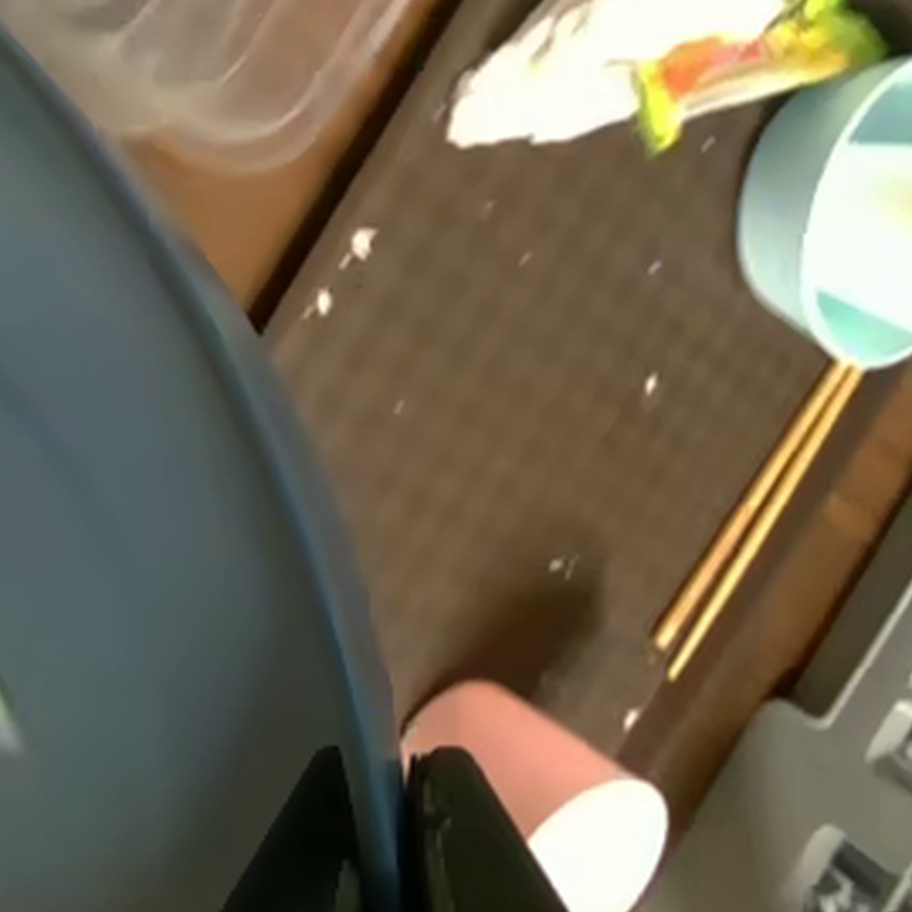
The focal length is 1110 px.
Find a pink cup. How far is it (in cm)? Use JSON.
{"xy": [591, 815], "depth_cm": 37.5}
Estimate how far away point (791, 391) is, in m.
0.49
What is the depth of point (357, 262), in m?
0.35
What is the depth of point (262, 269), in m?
0.34
